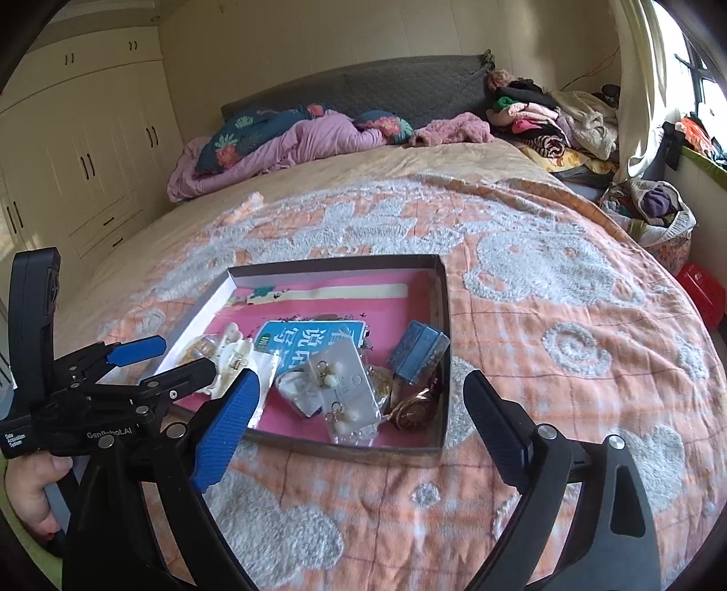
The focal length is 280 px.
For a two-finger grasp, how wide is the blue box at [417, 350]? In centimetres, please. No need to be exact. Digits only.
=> 3
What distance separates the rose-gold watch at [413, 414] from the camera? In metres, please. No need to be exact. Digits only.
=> 0.18
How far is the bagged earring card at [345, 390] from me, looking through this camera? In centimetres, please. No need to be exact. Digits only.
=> 18
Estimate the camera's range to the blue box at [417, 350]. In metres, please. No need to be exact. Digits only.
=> 0.19
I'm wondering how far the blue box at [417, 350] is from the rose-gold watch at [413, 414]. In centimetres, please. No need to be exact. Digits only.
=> 5
